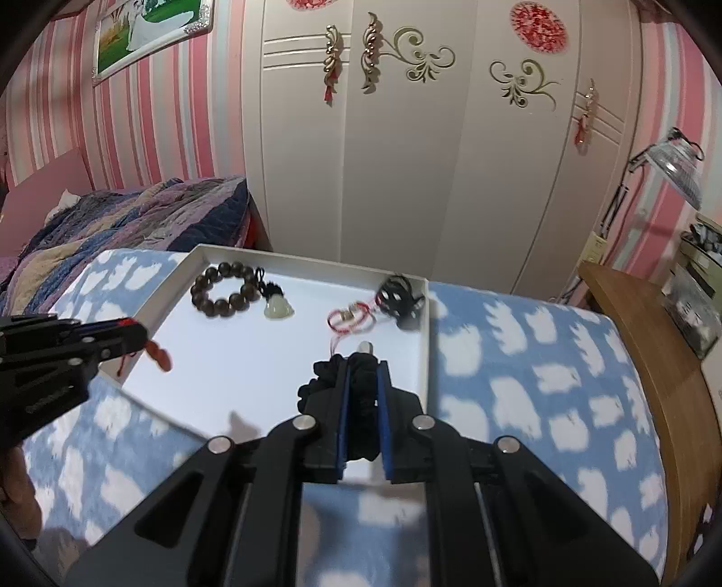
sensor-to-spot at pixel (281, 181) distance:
96.9cm
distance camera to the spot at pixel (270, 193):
100.5cm
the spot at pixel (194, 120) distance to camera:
127.0cm
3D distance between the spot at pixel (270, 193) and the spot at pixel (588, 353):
110.2cm
